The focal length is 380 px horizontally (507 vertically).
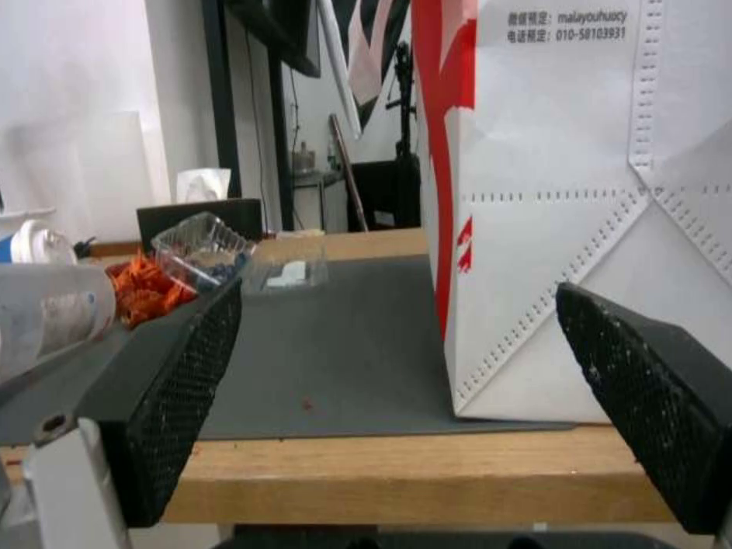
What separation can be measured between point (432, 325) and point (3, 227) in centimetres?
61.1

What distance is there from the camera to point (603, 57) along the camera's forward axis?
18.7cm

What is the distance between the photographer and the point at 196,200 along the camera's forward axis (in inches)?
31.67

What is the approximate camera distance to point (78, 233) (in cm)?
90.2

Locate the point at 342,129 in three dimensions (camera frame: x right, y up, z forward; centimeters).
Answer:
(-16.4, 77.2, 266.1)

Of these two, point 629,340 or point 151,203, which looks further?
point 151,203

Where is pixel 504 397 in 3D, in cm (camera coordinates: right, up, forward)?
(8.1, -5.4, 21.9)

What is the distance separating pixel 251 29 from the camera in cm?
106.6

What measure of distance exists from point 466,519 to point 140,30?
94.8cm

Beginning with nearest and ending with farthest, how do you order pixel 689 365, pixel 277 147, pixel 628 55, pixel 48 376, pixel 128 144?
1. pixel 689 365
2. pixel 628 55
3. pixel 48 376
4. pixel 128 144
5. pixel 277 147

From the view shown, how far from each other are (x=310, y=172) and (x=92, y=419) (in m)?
1.871

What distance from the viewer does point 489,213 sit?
0.201 meters

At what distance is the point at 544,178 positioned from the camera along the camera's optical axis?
197 mm

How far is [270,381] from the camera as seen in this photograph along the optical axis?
29.4cm

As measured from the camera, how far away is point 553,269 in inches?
8.05

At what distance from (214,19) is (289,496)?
954 millimetres

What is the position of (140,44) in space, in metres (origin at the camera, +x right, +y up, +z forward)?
(-0.489, 0.375, 0.807)

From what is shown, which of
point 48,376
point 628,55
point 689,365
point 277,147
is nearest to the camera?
point 689,365

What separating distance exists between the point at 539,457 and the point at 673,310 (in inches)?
3.82

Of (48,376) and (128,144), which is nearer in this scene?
(48,376)

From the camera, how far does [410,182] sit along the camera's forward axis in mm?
2230

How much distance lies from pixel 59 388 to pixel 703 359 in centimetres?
40.3

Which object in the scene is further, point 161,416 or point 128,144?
point 128,144
